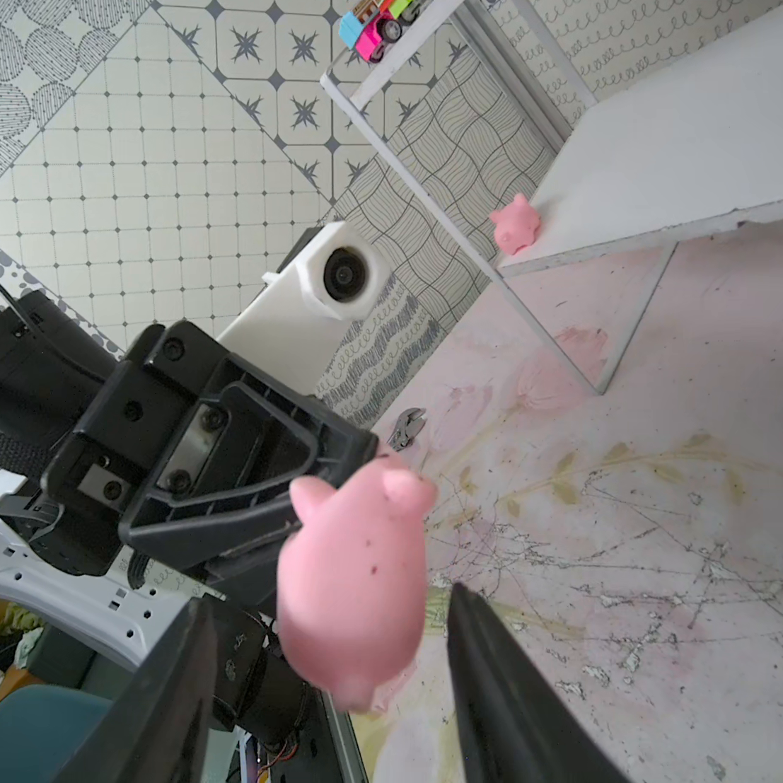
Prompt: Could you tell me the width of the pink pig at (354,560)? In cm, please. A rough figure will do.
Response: 3

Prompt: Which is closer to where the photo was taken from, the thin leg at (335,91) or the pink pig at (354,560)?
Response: pink pig

